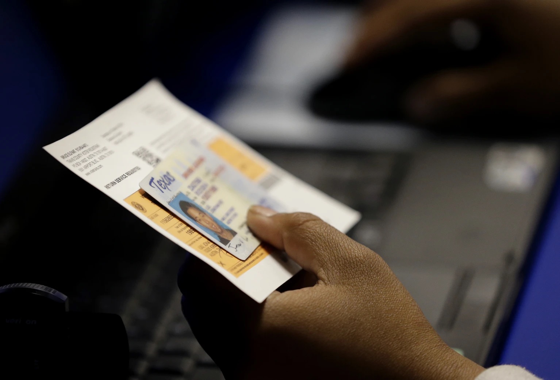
Quick one: depth of the black device near (401, 73)? Answer in inches. Number only. 15.0
So how far away from us is the spot at (272, 10) in this picture? Answer in inches. Number only. 17.3
Are the camera and the spot at (272, 312) separated by more than 11 inches? (Y/N) N.
Given 30 inches, is the spot at (325, 148) nearer the camera than that? (Y/N) Y.
i need the depth for the spot at (383, 194)
Answer in inches. Number only. 12.3
